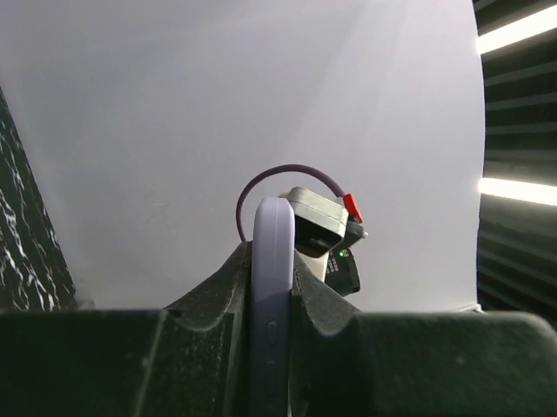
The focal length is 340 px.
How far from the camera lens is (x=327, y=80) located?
0.709 metres

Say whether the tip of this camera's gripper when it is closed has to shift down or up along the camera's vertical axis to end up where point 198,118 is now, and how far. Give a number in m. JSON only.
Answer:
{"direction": "up", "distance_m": 0.209}

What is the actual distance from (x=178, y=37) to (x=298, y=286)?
71.6cm

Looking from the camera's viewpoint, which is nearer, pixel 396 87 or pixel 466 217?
pixel 396 87

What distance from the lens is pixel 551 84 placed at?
6.858ft

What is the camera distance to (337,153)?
2.428 ft

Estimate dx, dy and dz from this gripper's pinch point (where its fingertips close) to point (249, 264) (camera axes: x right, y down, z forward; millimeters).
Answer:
(-6, 0, -34)

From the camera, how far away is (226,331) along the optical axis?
5.6 cm

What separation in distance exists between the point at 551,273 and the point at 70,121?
9.332 feet

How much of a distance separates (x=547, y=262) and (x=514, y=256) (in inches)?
9.20

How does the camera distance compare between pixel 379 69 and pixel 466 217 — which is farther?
pixel 466 217

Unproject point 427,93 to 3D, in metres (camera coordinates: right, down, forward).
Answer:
(0.338, -0.256, 0.733)

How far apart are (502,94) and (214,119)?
2.558m

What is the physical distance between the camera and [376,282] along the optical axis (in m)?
0.845

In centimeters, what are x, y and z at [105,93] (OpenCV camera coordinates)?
(-33.2, -23.6, 67.5)

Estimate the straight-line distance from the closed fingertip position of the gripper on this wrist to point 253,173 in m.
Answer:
0.590

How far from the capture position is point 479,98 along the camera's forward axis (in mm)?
747

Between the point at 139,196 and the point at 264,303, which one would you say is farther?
the point at 139,196

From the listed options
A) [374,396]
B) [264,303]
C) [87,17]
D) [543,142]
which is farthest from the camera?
[543,142]

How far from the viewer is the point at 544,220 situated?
2.236 meters

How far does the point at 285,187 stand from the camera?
0.742 meters

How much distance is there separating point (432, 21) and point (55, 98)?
2.583 feet

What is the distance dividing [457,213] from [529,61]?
2.070 metres

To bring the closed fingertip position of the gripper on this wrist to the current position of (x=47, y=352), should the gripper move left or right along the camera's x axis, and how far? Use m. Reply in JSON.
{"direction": "left", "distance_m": 0.019}

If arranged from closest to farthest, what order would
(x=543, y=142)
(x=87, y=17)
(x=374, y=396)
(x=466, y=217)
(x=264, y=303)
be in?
(x=374, y=396)
(x=264, y=303)
(x=87, y=17)
(x=466, y=217)
(x=543, y=142)

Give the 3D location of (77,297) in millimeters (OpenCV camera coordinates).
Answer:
(-415, 183, 717)

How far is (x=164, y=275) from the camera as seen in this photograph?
763mm
